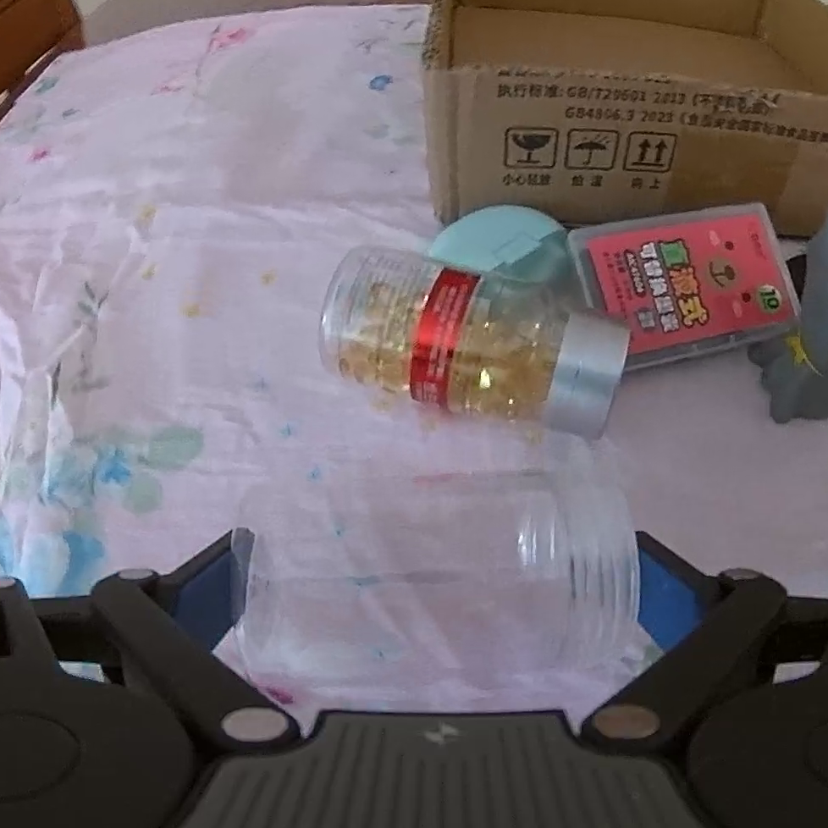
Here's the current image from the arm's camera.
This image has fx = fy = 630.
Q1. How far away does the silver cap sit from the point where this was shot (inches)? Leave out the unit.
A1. 6.9

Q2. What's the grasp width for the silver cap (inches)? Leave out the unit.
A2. 0.7

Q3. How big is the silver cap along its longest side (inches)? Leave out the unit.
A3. 1.4

